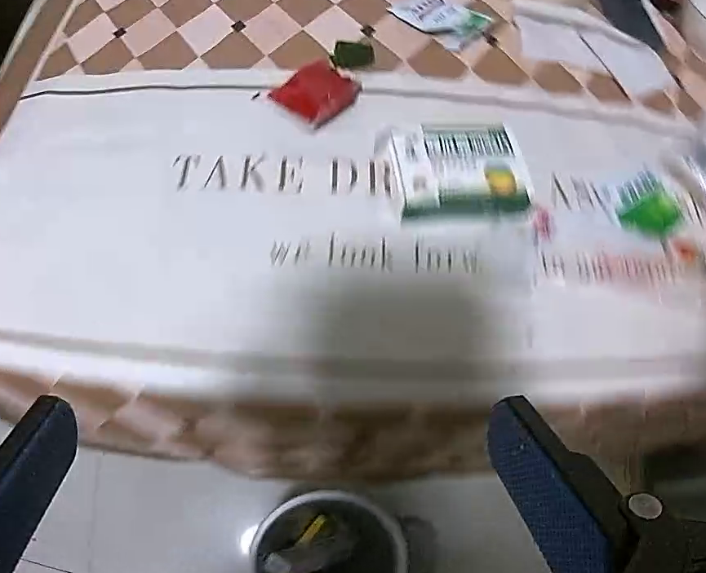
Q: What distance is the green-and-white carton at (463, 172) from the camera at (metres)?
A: approx. 0.356 m
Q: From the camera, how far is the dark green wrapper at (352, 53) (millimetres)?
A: approx. 395 mm
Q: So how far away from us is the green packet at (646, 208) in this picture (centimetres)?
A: approx. 36.0 cm
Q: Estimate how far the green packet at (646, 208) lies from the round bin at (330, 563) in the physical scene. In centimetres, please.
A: approx. 79.0 cm
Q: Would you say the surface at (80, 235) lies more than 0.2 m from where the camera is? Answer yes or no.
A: yes
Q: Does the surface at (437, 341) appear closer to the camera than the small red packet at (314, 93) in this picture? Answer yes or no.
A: yes
